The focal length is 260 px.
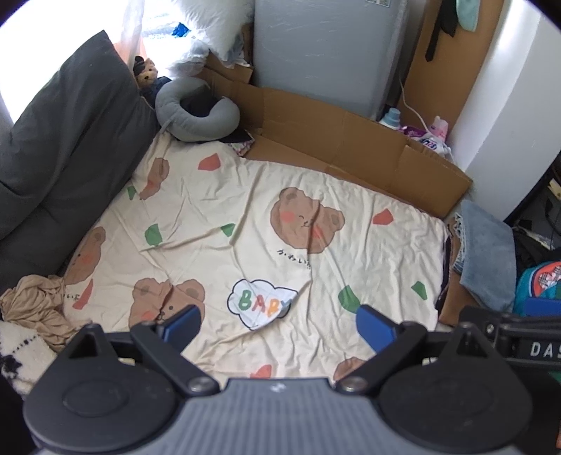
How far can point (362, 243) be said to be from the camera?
71.1 cm

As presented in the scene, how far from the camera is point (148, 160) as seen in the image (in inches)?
29.91

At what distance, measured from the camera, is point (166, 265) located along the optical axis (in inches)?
25.21

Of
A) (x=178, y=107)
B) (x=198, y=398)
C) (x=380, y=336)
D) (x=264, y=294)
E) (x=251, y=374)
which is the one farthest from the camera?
(x=178, y=107)

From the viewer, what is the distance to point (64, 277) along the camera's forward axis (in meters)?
0.587

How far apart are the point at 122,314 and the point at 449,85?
1307 mm

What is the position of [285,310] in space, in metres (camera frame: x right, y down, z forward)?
(0.018, 0.155, 0.594)

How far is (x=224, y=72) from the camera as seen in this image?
77.2 cm

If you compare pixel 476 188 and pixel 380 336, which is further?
pixel 476 188

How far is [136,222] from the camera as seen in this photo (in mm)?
695

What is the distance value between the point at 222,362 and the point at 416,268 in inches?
22.85

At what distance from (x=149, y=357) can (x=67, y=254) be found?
810 mm

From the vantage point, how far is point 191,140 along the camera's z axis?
2.560 feet

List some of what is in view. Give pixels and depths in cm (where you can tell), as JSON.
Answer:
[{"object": "grey neck pillow", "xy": [196, 116], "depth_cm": 78.0}, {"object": "dark cushion", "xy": [59, 147]}, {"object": "bear-print sheet", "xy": [245, 196], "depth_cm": 76.6}, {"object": "crumpled tan garment", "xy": [33, 303]}]

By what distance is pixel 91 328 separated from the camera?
8.3 centimetres

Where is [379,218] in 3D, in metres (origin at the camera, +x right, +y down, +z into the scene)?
(0.317, -0.079, 0.762)

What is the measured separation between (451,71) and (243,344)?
1.124 m

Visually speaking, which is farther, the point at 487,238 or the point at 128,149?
the point at 128,149
